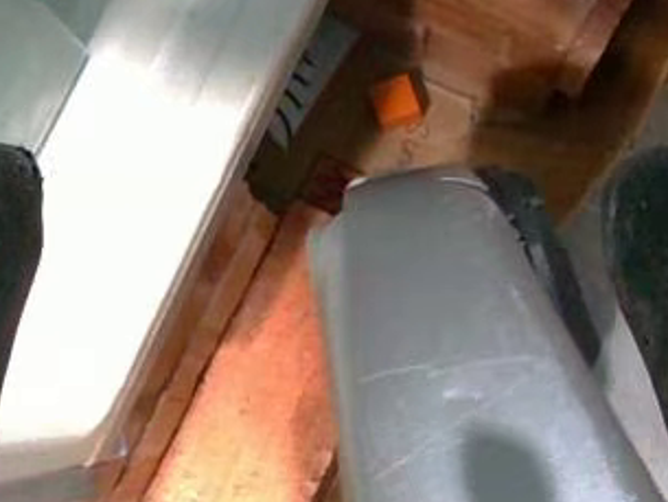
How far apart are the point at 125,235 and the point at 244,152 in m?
0.063

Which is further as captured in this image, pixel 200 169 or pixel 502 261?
pixel 200 169

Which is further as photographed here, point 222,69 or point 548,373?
point 222,69

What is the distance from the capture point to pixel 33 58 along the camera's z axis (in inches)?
14.51

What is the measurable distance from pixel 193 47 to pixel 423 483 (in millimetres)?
256

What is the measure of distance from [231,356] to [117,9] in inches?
8.95

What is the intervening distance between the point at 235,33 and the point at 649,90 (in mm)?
295

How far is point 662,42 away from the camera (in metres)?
0.566

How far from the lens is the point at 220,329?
0.526 m

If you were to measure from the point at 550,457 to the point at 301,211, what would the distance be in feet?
1.254

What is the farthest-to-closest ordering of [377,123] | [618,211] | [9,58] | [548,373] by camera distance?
[377,123]
[9,58]
[548,373]
[618,211]

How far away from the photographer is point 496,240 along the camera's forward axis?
0.236 m

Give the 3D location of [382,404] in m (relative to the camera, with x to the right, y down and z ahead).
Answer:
(0.010, 0.033, 0.203)

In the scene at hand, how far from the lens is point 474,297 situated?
0.714 ft

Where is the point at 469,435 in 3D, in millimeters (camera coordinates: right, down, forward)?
(27, 37, 190)

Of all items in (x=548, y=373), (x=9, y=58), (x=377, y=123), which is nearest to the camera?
(x=548, y=373)

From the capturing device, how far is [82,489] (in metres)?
0.364

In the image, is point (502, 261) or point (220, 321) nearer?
point (502, 261)

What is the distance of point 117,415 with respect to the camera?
367mm

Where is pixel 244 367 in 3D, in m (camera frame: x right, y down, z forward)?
(-0.054, 0.067, 0.537)

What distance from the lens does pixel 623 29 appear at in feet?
1.902

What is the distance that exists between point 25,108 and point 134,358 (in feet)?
0.382

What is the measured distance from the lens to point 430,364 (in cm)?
20.5
